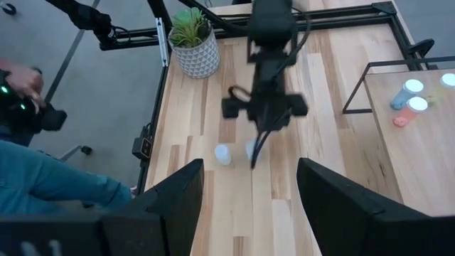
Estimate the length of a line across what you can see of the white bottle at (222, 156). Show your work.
Physical size ≈ 5.5 cm
Edge pixels: (220, 144), (225, 165)
Size in pixels = √((225 − 220)² + (165 − 144)²) = 22 px
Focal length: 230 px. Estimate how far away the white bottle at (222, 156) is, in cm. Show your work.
Depth = focal length × physical size ÷ size in pixels = 230 × 5.5 ÷ 22 = 57.5 cm
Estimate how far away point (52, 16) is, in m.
2.613
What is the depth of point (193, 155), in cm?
61.4
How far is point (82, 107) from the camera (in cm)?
186.6
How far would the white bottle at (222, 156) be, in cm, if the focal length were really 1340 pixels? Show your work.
Depth = focal length × physical size ÷ size in pixels = 1340 × 5.5 ÷ 22 = 335.0 cm
